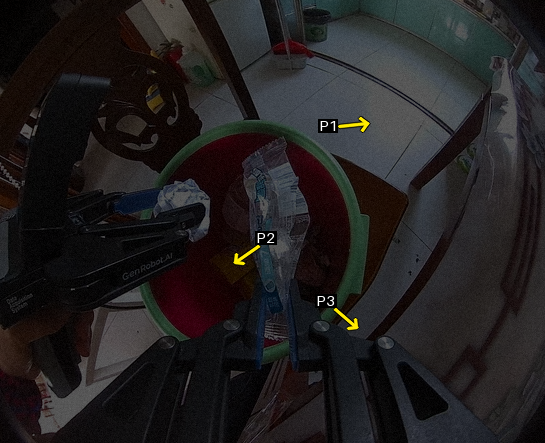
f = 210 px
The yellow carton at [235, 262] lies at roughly 31.6 cm from the camera.
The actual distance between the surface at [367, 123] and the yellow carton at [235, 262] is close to 99.8 cm.
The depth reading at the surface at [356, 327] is 69.5 cm.
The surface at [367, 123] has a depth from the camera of 90.0 cm.
